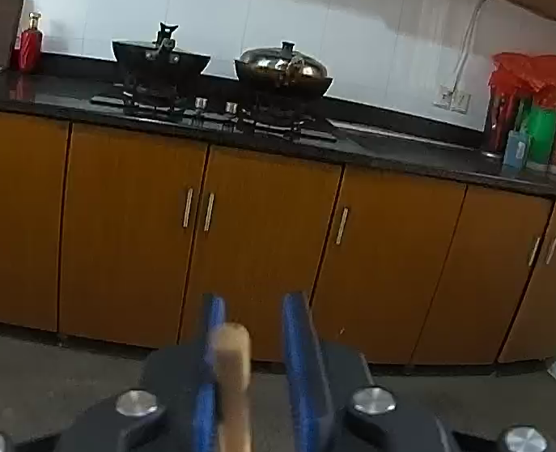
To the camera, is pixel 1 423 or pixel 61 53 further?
pixel 61 53

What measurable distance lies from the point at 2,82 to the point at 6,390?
3.185ft

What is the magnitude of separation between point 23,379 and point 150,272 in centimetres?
51.0

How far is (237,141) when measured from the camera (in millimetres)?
1327

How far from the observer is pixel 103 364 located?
1.45 m

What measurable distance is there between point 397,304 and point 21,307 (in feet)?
3.95

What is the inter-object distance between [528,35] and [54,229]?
2090 millimetres

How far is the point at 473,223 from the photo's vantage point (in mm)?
1539

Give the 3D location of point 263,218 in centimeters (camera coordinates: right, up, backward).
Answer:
(-4.1, 2.2, -141.5)

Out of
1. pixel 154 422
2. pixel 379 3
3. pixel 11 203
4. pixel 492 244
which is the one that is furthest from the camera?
pixel 379 3

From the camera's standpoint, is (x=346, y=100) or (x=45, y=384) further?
(x=346, y=100)

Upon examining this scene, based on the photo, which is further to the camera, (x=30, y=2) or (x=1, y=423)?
(x=30, y=2)

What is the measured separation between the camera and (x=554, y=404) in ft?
5.49

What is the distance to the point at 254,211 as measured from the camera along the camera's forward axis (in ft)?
4.61

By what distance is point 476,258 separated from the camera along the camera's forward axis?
1.59 m

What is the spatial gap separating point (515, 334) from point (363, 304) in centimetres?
68.5

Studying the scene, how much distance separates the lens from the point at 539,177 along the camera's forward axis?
5.400ft

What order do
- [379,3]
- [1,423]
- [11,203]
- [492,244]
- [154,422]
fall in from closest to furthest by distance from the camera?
1. [154,422]
2. [1,423]
3. [11,203]
4. [492,244]
5. [379,3]

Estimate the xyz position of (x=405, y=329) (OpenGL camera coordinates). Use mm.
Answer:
(434, -355, -1640)

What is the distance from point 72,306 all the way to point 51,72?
0.89 metres

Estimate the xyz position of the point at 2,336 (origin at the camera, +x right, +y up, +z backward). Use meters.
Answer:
(-0.886, -0.376, -1.416)

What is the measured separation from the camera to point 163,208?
4.456 ft

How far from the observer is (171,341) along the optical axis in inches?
59.44
